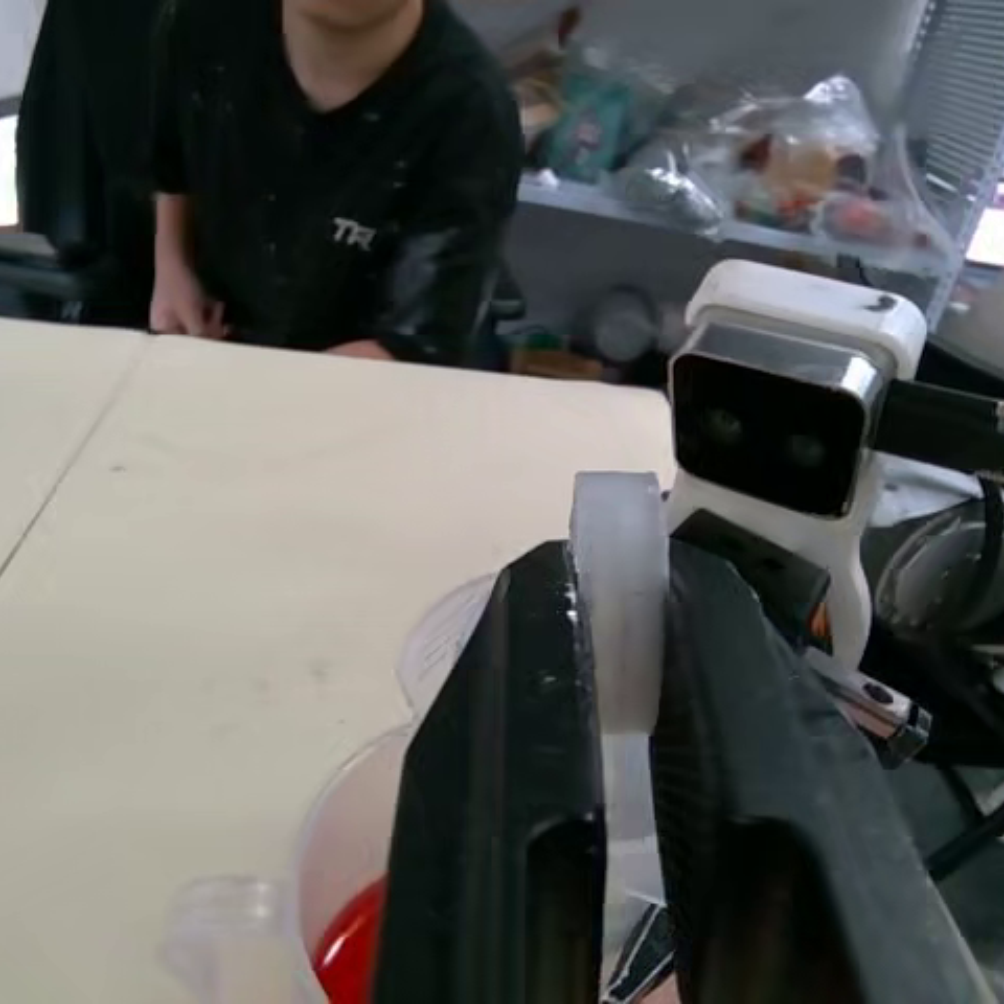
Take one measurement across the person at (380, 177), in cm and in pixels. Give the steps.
Actual size ≈ 41.7 cm
Edges: (144, 157), (517, 189)
Apparent size = √((517 - 144)² + (189 - 157)²) = 374 px
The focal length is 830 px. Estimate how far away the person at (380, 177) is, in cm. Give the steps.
Distance from the camera = focal length · actual size / apparent size = 830 · 41.7 / 374 = 92.5 cm
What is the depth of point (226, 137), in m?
0.861
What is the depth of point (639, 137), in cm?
145.6
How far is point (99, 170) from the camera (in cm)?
108.7
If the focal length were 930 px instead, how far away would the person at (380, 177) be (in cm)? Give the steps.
Distance from the camera = focal length · actual size / apparent size = 930 · 41.7 / 374 = 103.7 cm
